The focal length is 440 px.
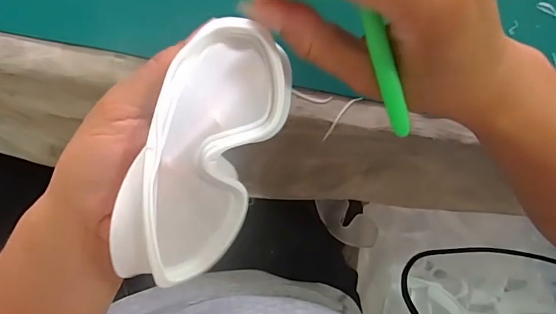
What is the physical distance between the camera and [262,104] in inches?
7.68

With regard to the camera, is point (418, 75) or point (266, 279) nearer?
point (418, 75)

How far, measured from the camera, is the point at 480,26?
0.164 metres

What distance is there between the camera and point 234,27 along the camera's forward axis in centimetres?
20.1

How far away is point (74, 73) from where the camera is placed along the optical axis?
29.4 centimetres

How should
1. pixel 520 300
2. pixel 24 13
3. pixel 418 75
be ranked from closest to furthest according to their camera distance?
pixel 418 75 → pixel 24 13 → pixel 520 300

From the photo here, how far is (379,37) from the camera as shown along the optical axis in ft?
0.590

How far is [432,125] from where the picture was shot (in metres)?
0.306

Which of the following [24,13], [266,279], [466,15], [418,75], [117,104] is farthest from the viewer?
[266,279]

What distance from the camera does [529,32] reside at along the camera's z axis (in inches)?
12.26

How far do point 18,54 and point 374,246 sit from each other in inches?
18.00

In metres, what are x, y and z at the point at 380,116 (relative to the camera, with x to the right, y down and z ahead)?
(0.070, -0.027, 0.302)

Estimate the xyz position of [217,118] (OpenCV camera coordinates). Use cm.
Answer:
(-2.5, -1.6, 18.5)

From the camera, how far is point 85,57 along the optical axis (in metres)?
0.289

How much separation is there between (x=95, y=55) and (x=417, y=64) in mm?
210

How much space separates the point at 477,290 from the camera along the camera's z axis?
2.538ft

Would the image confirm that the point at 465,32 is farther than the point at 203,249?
No

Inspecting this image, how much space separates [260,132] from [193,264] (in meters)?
0.073

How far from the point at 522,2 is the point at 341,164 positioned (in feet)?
0.641

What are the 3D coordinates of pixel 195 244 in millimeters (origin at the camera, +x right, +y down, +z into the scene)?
(-39, 41, 212)

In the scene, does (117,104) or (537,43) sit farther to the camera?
(537,43)

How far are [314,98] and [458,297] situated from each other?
22.17 inches
